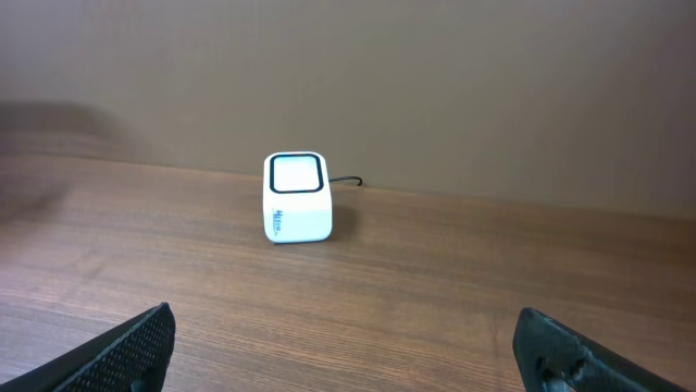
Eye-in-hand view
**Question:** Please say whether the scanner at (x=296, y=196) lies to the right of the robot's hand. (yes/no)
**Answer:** No

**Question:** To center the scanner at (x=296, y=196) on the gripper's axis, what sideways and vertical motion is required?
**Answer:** Left by 6.6 centimetres, then down by 12.4 centimetres

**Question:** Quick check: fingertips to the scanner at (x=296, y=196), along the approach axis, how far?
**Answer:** 35.0 centimetres

